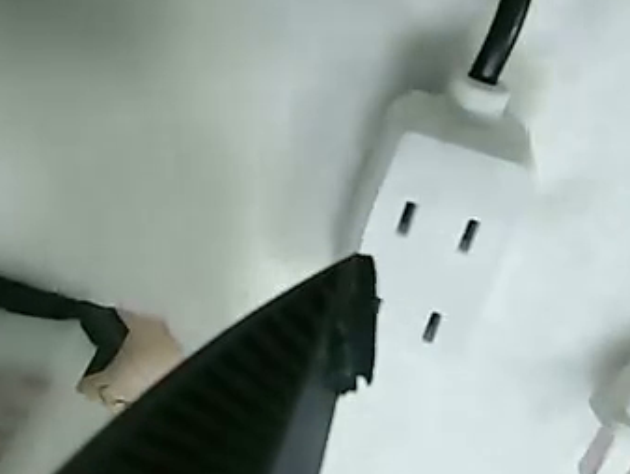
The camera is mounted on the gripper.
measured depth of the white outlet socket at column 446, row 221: 16.8 centimeters.
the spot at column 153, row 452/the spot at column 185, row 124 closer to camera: The spot at column 153, row 452.
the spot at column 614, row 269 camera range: 18.2 centimeters.
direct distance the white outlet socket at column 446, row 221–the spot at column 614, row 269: 4.3 centimeters.
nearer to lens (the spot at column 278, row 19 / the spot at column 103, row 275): The spot at column 278, row 19.
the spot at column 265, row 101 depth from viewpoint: 16.9 centimeters.
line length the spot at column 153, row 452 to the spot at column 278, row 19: 9.2 centimeters.
